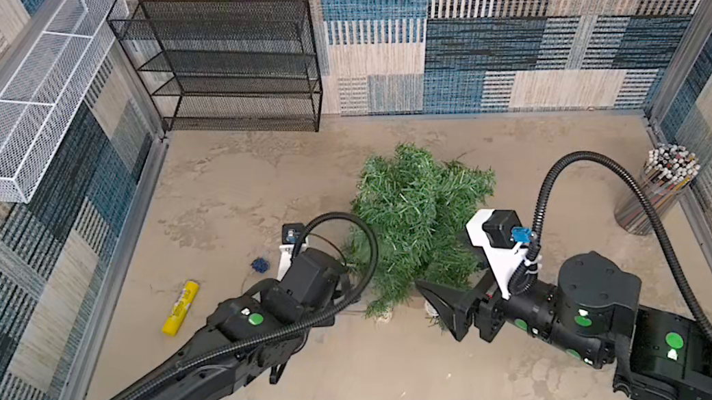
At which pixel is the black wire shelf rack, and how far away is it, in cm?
(210, 52), 113.1 cm
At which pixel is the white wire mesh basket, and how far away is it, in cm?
(3, 162), 70.9 cm
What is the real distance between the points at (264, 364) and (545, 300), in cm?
30.5
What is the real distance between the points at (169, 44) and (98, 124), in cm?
22.0
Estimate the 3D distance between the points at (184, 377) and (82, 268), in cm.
59.6
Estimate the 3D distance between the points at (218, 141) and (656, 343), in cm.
98.8
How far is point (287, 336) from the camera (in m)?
0.547
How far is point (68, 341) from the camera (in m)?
0.914
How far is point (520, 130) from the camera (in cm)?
120.4
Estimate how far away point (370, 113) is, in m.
1.268
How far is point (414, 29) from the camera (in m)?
1.099
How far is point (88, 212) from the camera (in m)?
0.990
